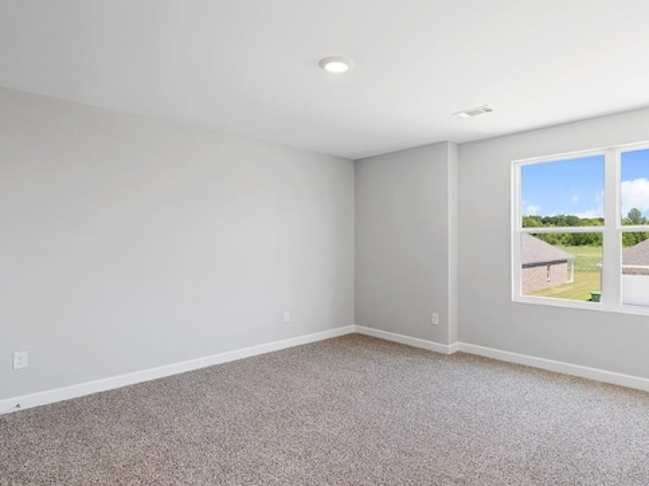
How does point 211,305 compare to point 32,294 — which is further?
point 211,305

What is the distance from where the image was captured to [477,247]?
442 cm

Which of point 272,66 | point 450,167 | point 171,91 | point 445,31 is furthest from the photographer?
point 450,167

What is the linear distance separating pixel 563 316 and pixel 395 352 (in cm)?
172

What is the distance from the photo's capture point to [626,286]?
345cm

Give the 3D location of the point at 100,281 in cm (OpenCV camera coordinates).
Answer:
(-182, 31, 360)

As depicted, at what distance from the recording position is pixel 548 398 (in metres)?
3.16

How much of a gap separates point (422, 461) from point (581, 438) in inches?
41.8

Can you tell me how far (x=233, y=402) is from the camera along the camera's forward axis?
3275 mm

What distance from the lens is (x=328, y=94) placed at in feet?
10.3

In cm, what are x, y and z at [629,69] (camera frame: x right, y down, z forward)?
(194, -111, 253)

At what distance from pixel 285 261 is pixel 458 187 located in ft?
6.96

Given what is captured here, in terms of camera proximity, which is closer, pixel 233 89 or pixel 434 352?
pixel 233 89

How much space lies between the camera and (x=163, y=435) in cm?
276

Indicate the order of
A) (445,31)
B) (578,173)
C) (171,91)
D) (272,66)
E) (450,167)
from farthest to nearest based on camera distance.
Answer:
1. (450,167)
2. (578,173)
3. (171,91)
4. (272,66)
5. (445,31)

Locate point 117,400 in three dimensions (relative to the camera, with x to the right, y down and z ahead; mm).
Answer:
(-1567, 1205, 3357)

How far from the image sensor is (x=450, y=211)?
14.8 ft

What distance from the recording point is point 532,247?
4132 millimetres

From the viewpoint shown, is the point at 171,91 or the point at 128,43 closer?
the point at 128,43

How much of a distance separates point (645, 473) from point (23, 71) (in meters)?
4.39

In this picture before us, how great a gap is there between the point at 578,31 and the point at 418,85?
1.05 m

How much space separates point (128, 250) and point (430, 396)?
2.80m

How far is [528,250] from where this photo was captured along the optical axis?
4151 mm
